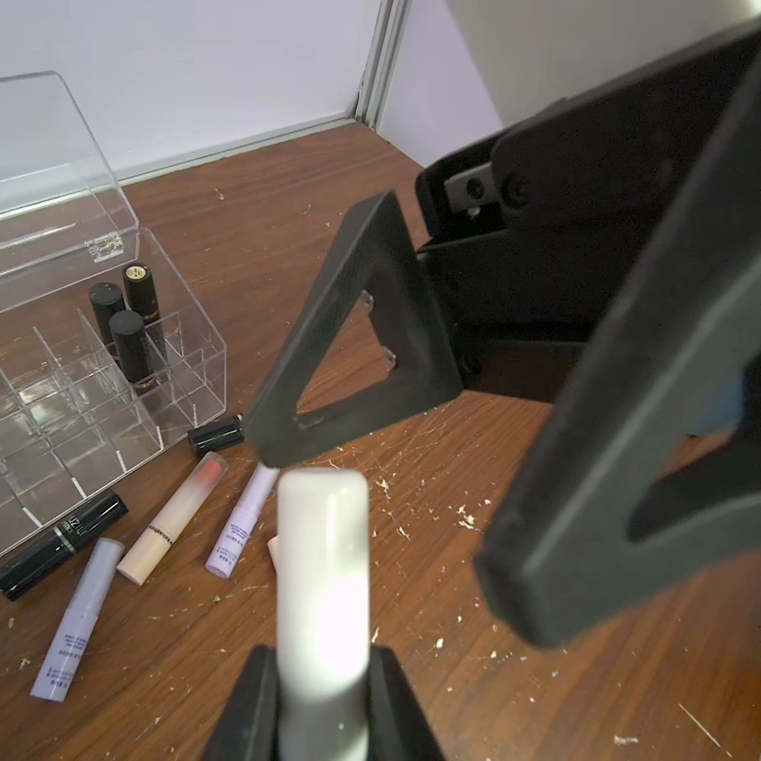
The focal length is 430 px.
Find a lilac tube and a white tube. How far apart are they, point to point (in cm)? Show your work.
Lilac tube: at (242, 519), depth ≈ 28.5 cm
White tube: at (323, 495), depth ≈ 8.2 cm
Difference across the image ≈ 7.2 cm
Depth difference = 28.5 − 8.2 = 20.3 cm
Distance = √(difference across the image² + depth difference²) = √(7.2² + 20.3²) = 21.5 cm
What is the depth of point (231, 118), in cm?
55.5
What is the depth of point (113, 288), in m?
0.291
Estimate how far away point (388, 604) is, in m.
0.290
